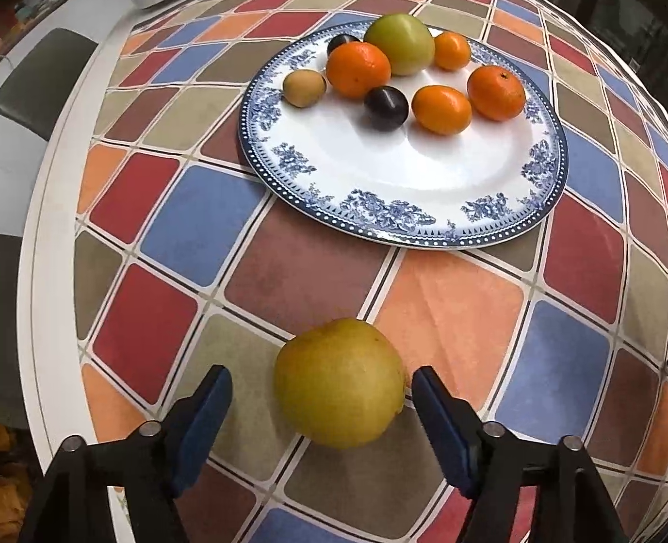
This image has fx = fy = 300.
In this picture, how far from the camera is the large white plate seen at 388,215? Report lengths in centimeters. Answer in JSON.
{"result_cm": 14}

At which pixel can you see a big round yellow-green apple, and how far away, in centimeters? Answer in JSON.
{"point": [340, 383], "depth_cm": 9}

